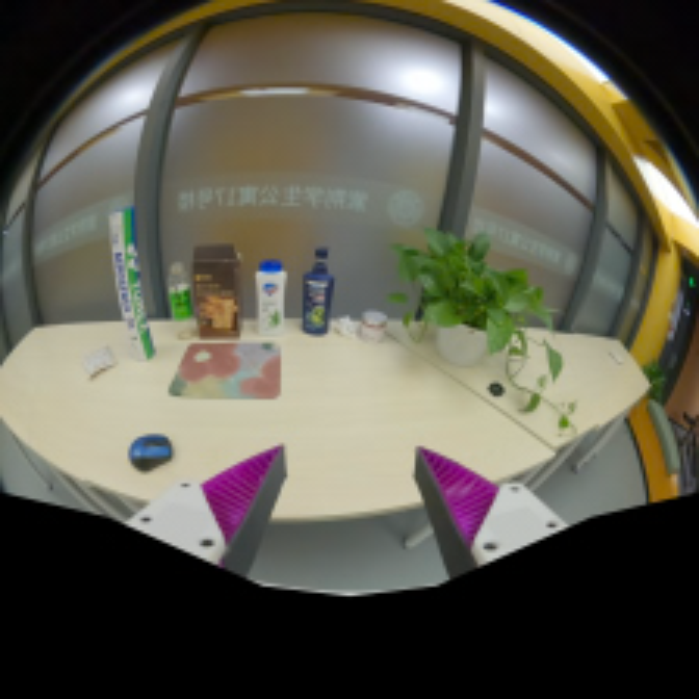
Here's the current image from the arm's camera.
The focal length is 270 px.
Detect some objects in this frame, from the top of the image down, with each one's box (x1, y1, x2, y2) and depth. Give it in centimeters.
green potted plant: [393, 228, 574, 431]; 60.1 cm
brown box: [193, 243, 243, 337]; 61.0 cm
dark blue pump bottle: [303, 247, 334, 334]; 67.5 cm
white bottle: [256, 259, 287, 334]; 63.6 cm
white bottle: [169, 262, 197, 340]; 58.4 cm
small white jar: [359, 309, 387, 343]; 74.1 cm
crumpled white tissue: [334, 315, 359, 340]; 77.8 cm
floral mouse pad: [169, 343, 281, 399]; 57.0 cm
blue computer mouse: [128, 434, 172, 471]; 32.5 cm

